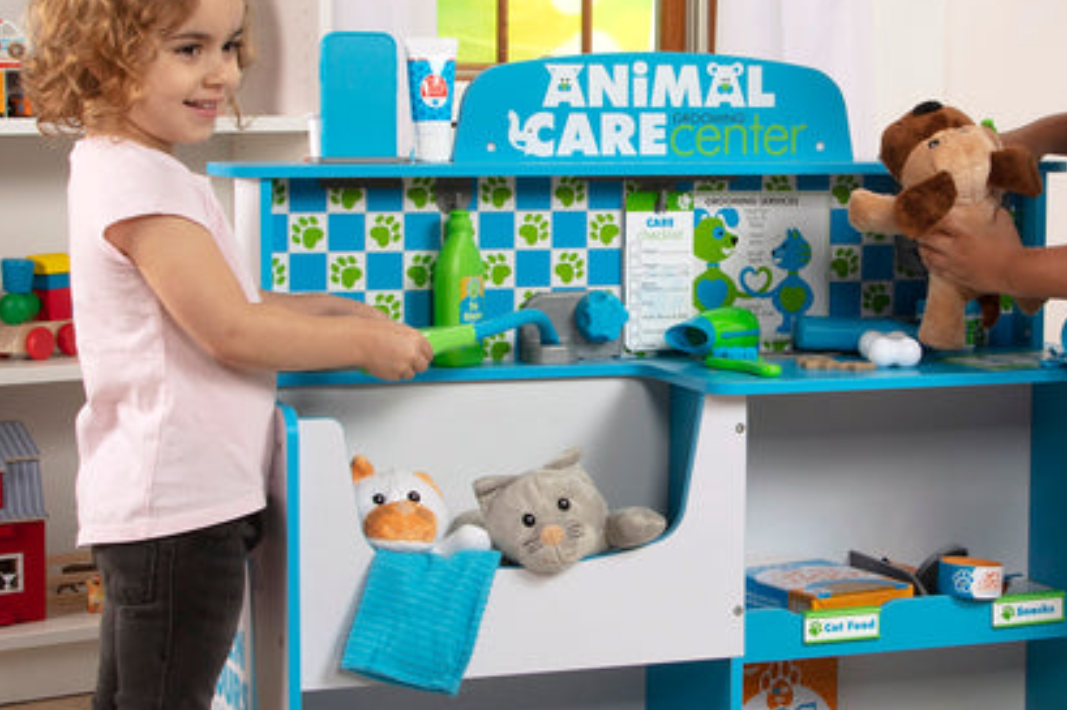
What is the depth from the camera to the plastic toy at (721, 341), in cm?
232.8
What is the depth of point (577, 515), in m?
2.14
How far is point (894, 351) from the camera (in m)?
2.29
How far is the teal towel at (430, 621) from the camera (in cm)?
204.7
